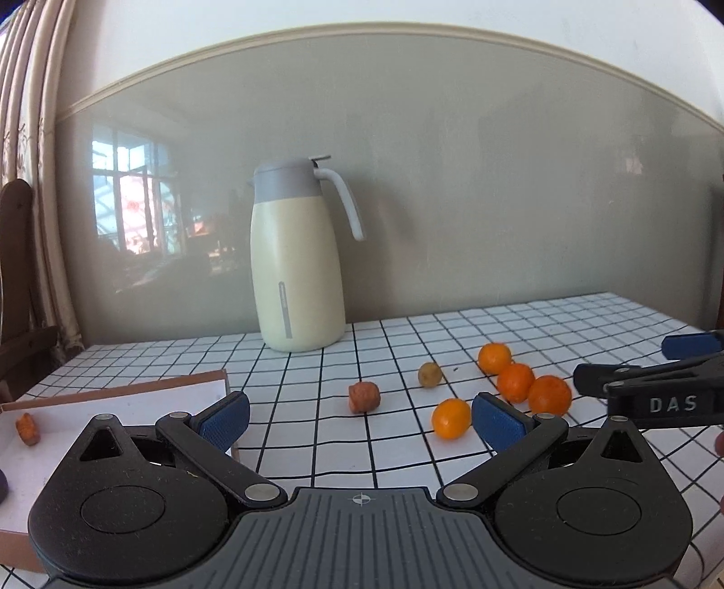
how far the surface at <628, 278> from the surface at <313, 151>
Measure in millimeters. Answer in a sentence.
The surface at <628, 278> and the surface at <313, 151> are 766 millimeters apart.
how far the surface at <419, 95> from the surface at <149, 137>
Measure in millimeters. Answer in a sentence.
The surface at <419, 95> and the surface at <149, 137> are 521 millimeters apart.
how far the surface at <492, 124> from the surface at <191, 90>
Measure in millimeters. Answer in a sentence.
The surface at <492, 124> and the surface at <191, 90> are 579 millimeters apart.
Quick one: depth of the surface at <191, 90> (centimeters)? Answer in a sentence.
From the viewpoint of this photo, the surface at <191, 90> is 48.2 centimeters away.
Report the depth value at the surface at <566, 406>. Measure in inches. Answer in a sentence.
The camera is separated from the surface at <566, 406> by 10.0 inches.
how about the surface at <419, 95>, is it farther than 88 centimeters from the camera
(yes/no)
No.
